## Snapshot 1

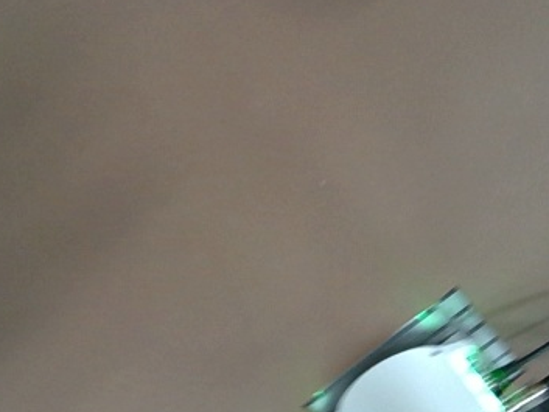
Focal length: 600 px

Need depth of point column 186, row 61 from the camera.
About 39.2 centimetres from the camera.
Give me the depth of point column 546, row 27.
About 48.0 centimetres.
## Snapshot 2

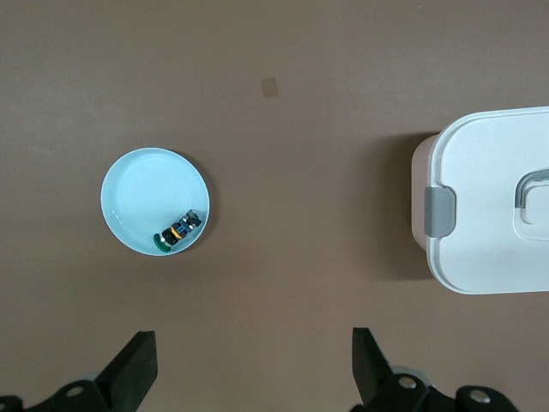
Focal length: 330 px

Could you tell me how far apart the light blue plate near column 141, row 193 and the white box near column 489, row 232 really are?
Approximately 53.4 centimetres.
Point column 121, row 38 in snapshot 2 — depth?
Close to 53.5 centimetres.
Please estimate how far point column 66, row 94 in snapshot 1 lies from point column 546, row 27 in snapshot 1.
~35.6 centimetres
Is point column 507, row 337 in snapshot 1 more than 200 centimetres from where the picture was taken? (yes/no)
No
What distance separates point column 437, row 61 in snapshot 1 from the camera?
46.2 centimetres or so.
